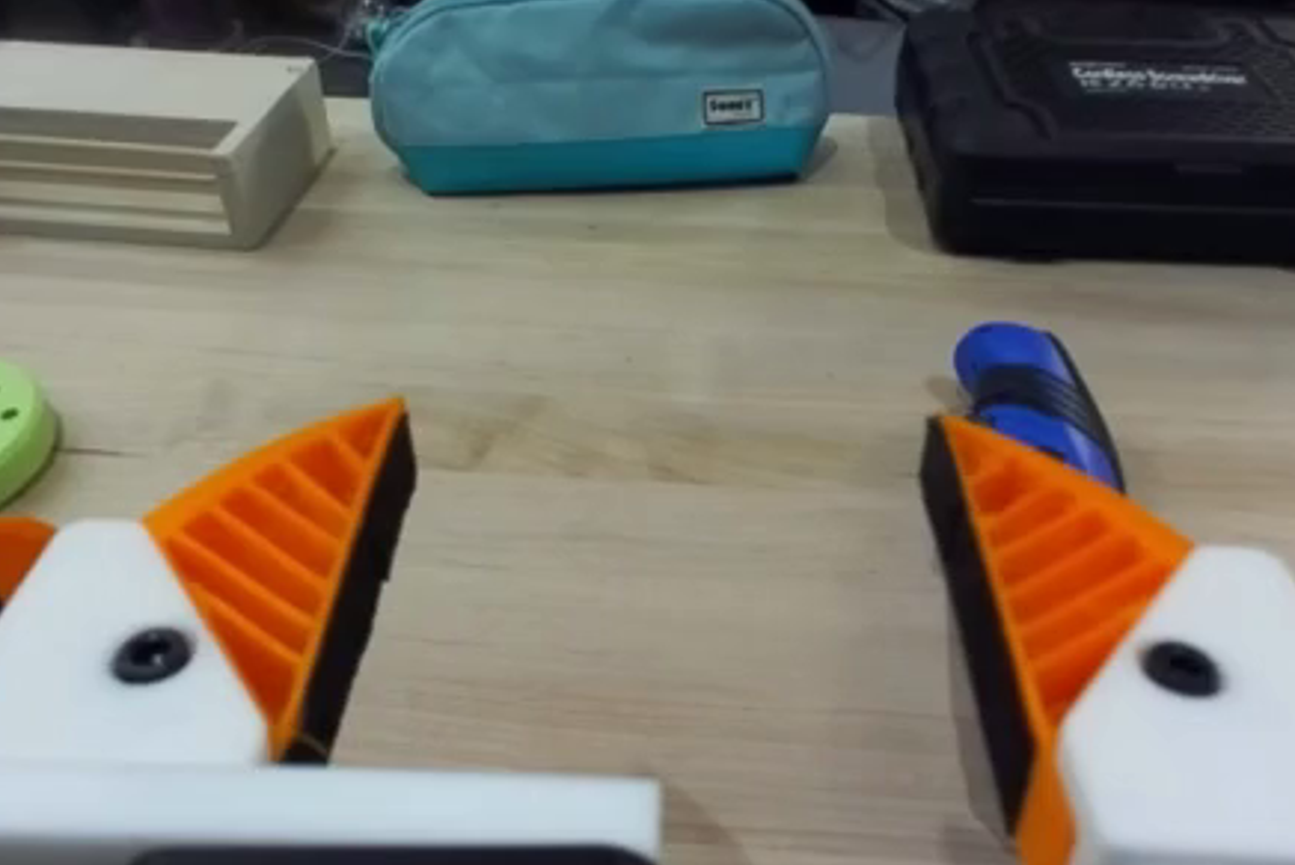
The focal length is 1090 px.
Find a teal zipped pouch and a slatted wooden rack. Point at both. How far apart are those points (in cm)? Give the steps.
Teal zipped pouch: pixel (598, 78), depth ≈ 55.1 cm
Slatted wooden rack: pixel (99, 141), depth ≈ 52.8 cm
Offset across the image ≈ 24.4 cm
Depth offset = 55.1 - 52.8 = 2.3 cm
Total distance = sqrt(offset across the image^2 + depth offset^2) = sqrt(24.4^2 + 2.3^2) = 24.5 cm
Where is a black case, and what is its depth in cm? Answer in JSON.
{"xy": [1174, 120], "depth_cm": 50.8}
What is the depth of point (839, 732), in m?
0.322
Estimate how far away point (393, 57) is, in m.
0.549
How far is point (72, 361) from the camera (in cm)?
45.9
